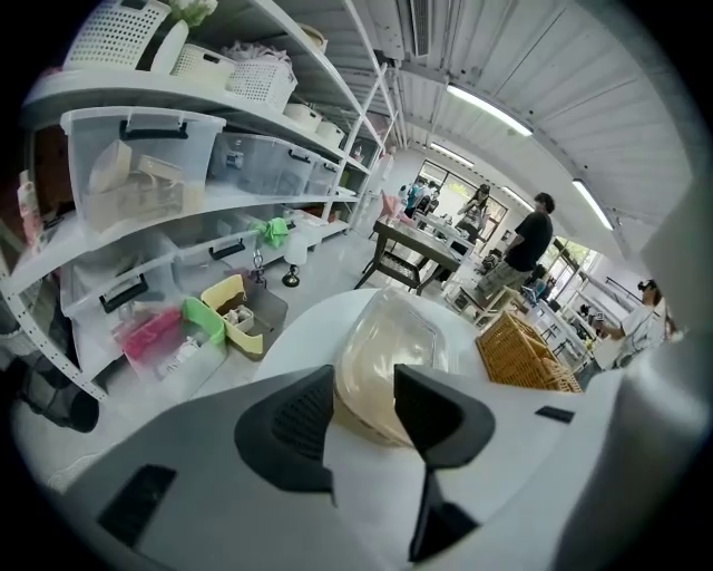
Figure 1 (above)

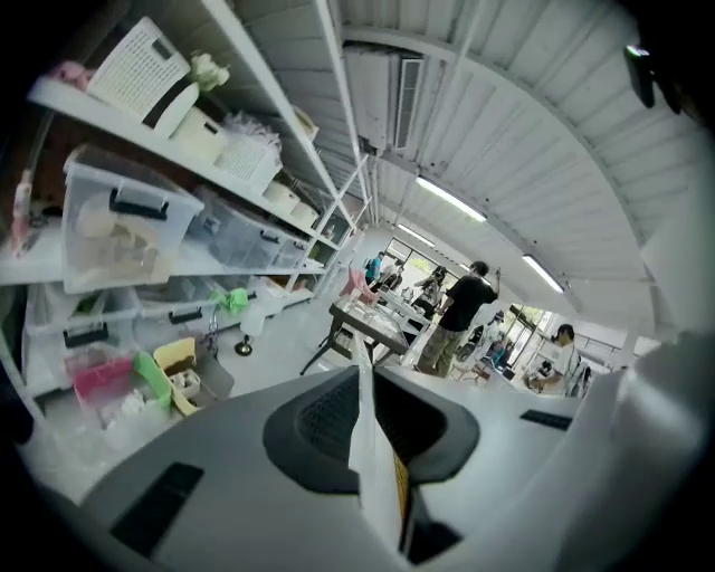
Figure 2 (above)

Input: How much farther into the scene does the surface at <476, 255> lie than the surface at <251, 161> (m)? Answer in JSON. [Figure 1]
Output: {"estimate_m": 4.3}
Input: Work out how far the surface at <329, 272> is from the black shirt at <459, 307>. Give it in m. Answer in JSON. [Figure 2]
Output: {"estimate_m": 2.1}
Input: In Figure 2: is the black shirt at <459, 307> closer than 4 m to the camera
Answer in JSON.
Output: {"estimate": true}
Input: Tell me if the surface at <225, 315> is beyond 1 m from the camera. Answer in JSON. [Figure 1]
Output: {"estimate": false}
